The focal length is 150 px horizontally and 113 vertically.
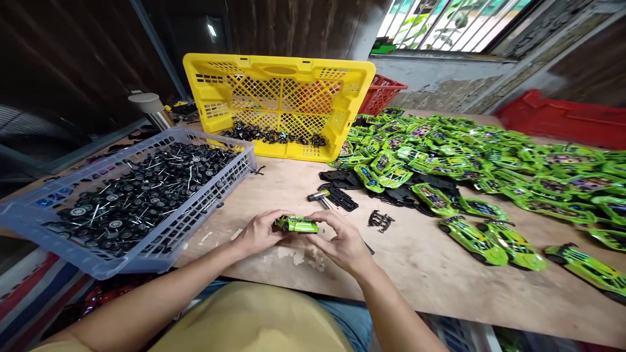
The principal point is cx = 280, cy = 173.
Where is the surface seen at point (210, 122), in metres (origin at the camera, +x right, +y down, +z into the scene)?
(-0.239, -0.235, 0.523)

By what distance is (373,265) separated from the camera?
8.96 inches

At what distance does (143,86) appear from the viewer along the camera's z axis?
4.393 feet

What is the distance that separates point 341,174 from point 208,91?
53.4cm

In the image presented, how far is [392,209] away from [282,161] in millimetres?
384

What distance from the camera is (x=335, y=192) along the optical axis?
460mm

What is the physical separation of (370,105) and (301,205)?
2.601ft

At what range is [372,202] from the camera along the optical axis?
1.449ft

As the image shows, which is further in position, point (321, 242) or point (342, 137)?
point (342, 137)

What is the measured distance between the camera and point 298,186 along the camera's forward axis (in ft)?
1.555

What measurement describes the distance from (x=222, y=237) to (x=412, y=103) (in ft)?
8.132

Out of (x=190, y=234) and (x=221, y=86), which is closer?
(x=190, y=234)

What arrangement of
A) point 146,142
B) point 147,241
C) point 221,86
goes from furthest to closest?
point 221,86, point 146,142, point 147,241

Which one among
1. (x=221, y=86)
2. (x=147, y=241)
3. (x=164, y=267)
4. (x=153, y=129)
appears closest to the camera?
(x=147, y=241)

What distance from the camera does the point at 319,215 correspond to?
0.256m

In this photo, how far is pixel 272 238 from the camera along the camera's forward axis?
0.912ft

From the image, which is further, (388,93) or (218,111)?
(388,93)

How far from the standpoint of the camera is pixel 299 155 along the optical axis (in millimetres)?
571

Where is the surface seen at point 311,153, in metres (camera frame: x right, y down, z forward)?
(0.122, -0.102, 0.584)

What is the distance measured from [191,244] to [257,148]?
1.513ft

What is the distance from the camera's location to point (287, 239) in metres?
0.358

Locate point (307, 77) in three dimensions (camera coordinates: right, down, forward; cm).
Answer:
(9.1, -41.5, 49.3)

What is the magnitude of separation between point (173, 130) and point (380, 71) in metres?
2.154
